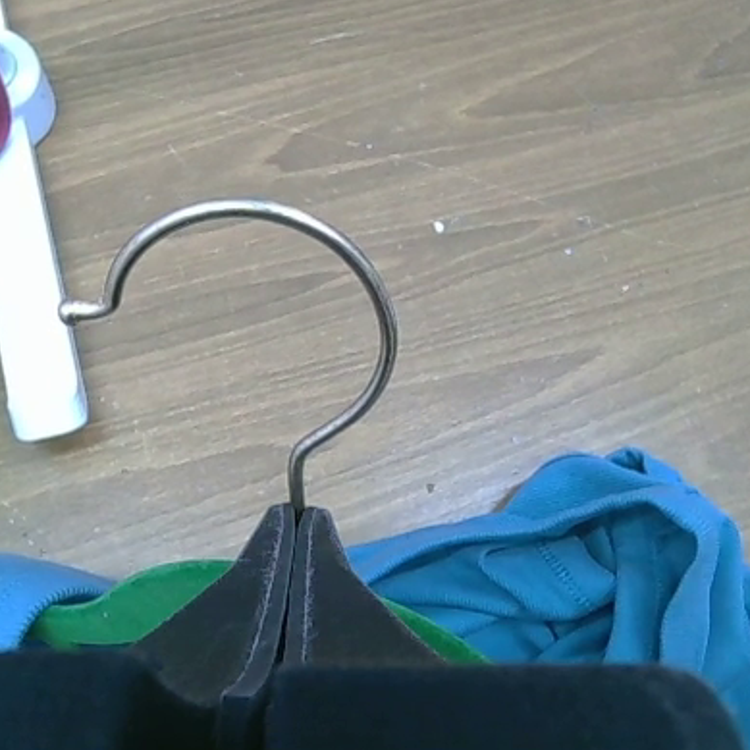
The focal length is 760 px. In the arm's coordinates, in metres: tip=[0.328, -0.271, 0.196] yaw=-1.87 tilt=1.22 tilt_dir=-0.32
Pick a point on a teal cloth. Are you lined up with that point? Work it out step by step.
Teal cloth: at (608, 560)
Where the gripper would land if lowered straight down: (296, 621)
Error right in the picture ~ 0.123 m
Error up in the picture ~ 0.020 m
Picture right, in the arm's axes = (cos(yaw), sin(yaw)) = (cos(-1.87), sin(-1.87)) = (-0.295, -0.956)
Picture up, in the arm's axes = (-sin(yaw), cos(yaw)) = (0.956, -0.295)
Move = error right * picture right + error up * picture up = 0.123 * (-0.295, -0.956) + 0.020 * (0.956, -0.295) = (-0.017, -0.123) m
Goal = tip + move = (0.328, -0.271) + (-0.017, -0.123) = (0.311, -0.394) m
Length of the move = sqrt((-0.017)**2 + (-0.123)**2) = 0.124 m
Lined up (within 0.02 m)? 0.124 >= 0.02, so no
